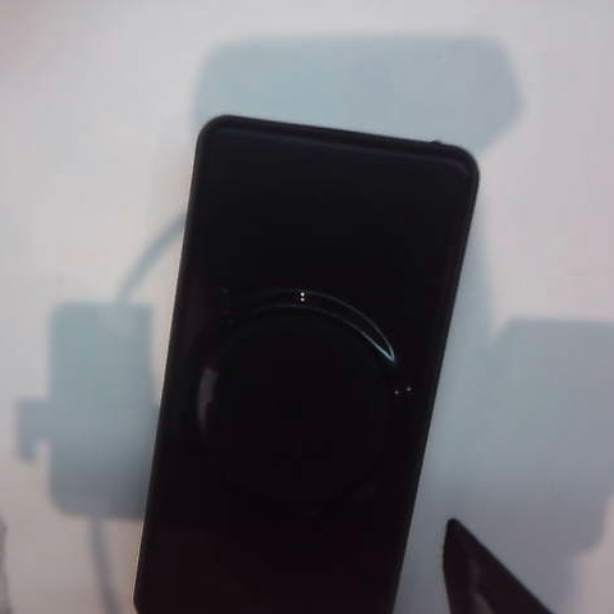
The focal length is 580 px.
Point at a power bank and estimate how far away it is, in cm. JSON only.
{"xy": [312, 358], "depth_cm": 14.7}
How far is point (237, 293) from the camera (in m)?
0.150
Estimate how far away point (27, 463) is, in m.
0.181
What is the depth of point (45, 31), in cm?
16.6
